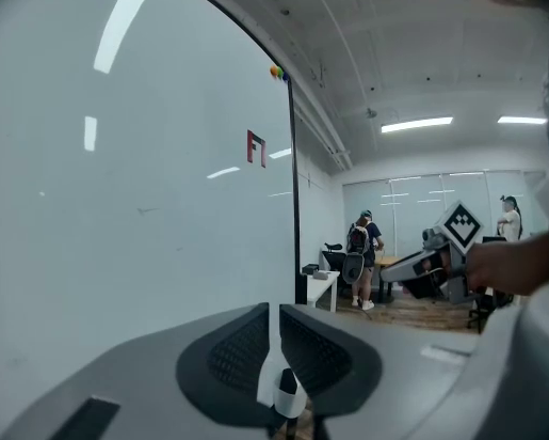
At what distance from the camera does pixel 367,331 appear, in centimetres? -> Close to 6.2 centimetres.
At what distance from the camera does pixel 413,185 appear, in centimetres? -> Close to 284.0 centimetres.
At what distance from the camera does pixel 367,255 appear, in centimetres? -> Close to 226.5 centimetres.
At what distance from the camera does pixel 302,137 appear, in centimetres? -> Close to 275.0 centimetres.
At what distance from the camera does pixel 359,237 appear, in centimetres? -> Close to 230.4 centimetres.
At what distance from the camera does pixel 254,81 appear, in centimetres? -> Close to 26.7 centimetres.
